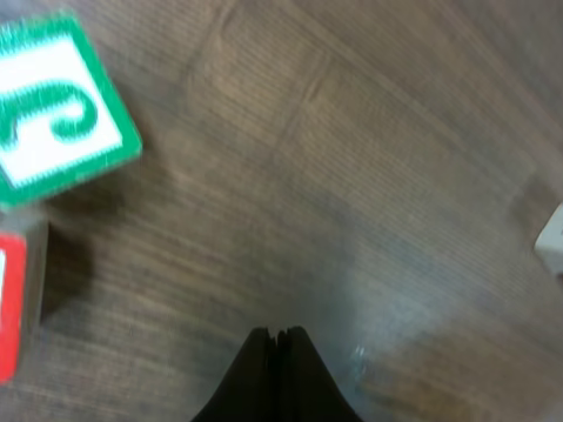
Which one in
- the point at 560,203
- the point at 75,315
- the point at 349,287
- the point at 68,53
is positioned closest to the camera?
the point at 68,53

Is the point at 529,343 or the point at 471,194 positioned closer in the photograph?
the point at 471,194

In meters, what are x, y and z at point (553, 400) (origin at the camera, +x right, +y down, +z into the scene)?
(0.150, 0.105, 0.209)

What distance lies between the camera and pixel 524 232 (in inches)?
7.23

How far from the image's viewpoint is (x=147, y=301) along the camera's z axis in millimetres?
114

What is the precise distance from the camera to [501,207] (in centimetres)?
17.5

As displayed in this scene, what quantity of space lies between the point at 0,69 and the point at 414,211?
0.14 metres

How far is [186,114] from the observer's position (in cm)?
11.4

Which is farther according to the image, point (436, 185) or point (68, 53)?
point (436, 185)

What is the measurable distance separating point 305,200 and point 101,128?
0.07 meters

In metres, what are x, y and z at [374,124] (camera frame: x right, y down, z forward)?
(0.034, -0.032, 0.141)

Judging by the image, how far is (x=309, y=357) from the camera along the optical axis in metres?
0.07

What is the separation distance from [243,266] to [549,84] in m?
0.17

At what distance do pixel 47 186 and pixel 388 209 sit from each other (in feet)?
0.38

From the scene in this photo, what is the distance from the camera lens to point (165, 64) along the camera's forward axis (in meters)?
0.11

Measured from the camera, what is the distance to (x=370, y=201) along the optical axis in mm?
144

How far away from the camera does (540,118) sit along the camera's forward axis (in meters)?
0.18

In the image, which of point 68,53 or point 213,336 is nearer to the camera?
point 68,53

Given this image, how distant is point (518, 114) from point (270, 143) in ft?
0.41

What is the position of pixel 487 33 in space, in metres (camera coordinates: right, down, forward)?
(0.087, -0.075, 0.160)

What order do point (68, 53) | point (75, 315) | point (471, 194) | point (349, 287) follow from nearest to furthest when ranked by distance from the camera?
point (68, 53) → point (75, 315) → point (349, 287) → point (471, 194)

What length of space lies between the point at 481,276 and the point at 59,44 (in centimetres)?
17.9

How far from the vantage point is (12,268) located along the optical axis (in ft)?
0.24
